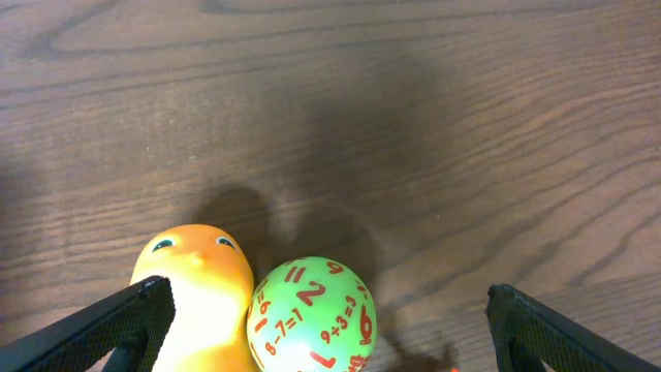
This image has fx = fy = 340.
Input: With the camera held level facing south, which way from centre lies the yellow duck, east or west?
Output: east
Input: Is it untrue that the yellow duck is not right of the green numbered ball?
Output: no
